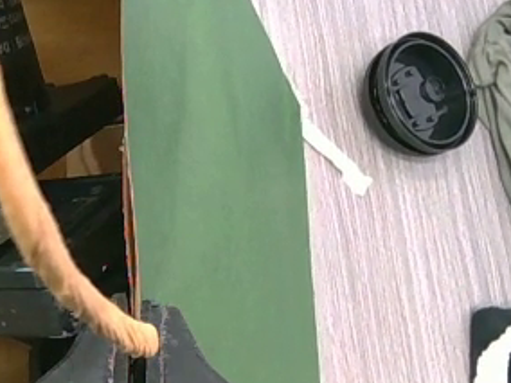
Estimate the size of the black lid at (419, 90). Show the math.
Physical size ≈ 8.8 cm
Edges: (402, 38), (441, 152)
Apparent size = √((441 - 402)² + (152 - 38)²) = 120 px
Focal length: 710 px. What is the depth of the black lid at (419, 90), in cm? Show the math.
Depth = focal length · physical size / apparent size = 710 · 8.8 / 120 = 52.1 cm
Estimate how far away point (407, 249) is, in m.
0.51
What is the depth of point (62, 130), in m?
0.18
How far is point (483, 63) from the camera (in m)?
0.56
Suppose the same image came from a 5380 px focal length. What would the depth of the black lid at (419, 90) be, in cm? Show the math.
Depth = focal length · physical size / apparent size = 5380 · 8.8 / 120 = 394.5 cm
